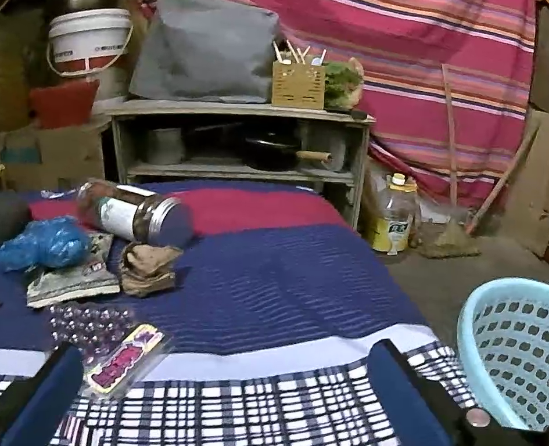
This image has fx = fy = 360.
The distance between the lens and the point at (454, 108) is 139.0 cm.
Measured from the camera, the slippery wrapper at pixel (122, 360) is 21.4 cm away.
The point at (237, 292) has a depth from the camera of 30.5 cm.
